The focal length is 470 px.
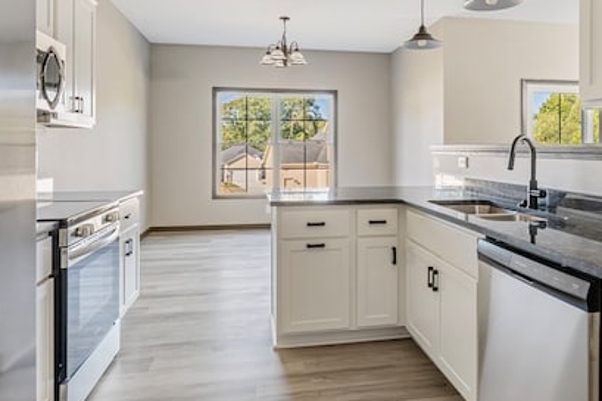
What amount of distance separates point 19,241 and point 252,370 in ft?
5.47

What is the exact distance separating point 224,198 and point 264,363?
183 inches

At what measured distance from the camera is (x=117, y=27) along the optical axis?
521cm

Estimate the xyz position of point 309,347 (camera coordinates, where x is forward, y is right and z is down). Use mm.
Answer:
(2949, 63, 898)

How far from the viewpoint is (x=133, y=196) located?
3.10 meters

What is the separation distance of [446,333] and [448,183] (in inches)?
102

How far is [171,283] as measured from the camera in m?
4.34

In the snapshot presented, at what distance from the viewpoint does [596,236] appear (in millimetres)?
1618

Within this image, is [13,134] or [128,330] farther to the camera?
[128,330]

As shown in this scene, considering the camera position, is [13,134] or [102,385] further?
[102,385]

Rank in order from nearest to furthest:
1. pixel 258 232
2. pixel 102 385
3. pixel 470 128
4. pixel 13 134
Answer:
pixel 13 134, pixel 102 385, pixel 470 128, pixel 258 232

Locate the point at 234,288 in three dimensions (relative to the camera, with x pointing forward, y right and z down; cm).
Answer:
(418, -56, 75)

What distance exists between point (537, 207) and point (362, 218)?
99 cm

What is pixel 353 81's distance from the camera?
23.8 feet

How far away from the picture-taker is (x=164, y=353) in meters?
2.90

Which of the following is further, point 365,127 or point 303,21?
point 365,127

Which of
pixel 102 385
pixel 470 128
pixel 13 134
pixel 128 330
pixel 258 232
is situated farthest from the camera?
pixel 258 232

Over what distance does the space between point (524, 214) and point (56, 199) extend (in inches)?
107

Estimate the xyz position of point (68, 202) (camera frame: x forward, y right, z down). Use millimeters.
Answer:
(2758, -1294, 8)

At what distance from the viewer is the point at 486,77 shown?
527 centimetres

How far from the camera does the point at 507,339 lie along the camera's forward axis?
1673mm

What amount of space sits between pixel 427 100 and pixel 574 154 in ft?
11.9

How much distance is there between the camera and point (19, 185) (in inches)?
50.1
